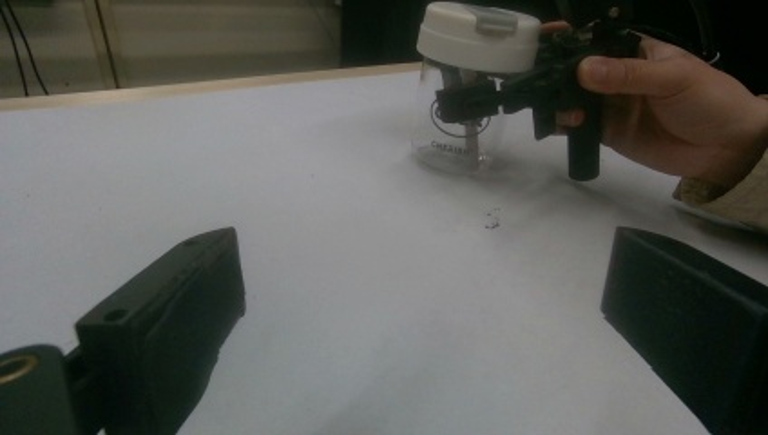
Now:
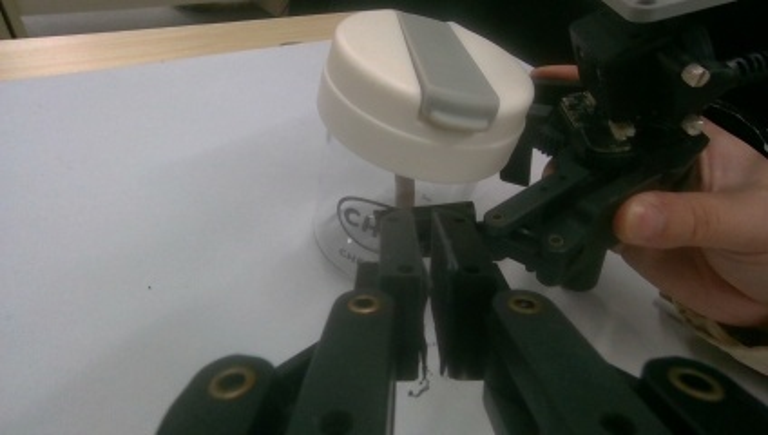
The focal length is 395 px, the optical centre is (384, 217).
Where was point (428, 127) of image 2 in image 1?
[481, 35]
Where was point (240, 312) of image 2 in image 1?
[368, 187]
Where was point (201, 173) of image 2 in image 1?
[326, 132]
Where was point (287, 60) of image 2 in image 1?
[364, 83]
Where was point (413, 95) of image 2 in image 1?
[472, 19]
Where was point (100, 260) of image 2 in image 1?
[280, 164]
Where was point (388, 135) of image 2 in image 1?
[460, 43]
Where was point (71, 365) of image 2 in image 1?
[280, 200]
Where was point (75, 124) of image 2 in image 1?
[244, 111]
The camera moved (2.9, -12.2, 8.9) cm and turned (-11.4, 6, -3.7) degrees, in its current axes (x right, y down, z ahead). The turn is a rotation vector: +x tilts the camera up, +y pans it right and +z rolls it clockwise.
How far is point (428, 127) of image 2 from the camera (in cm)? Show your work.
Same point in image 1: (481, 35)
Lens distortion: small
Without the rotation = (481, 35) rotated by (11.4, -6, 3.7) degrees = (462, -59)
Parallax in y = -59 − 127 = -186 px
Pixels from centre = -59 − 217 = -276 px
Depth = (focal length × move down − pixels from centre × move ahead) ÷ parallax = (395 × (-12.2) − (-276) × 8.9) ÷ (-186) = (-4819 − (-2456.4)) ÷ (-186) = -2362.6 ÷ (-186) = 12.7 cm
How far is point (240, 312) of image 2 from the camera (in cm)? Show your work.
Same point in image 1: (368, 187)
Lens distortion: small
Without the rotation = (368, 187) rotated by (11.4, -6, 3.7) degrees = (329, 103)
Parallax in y = 103 − 312 = -209 px
Pixels from centre = 103 − 217 = -114 px
Depth = (focal length × move down − pixels from centre × move ahead) ÷ parallax = (395 × (-12.2) − (-114) × 8.9) ÷ (-209) = (-4819 − (-1014.6)) ÷ (-209) = -3804.4 ÷ (-209) = 18.2 cm
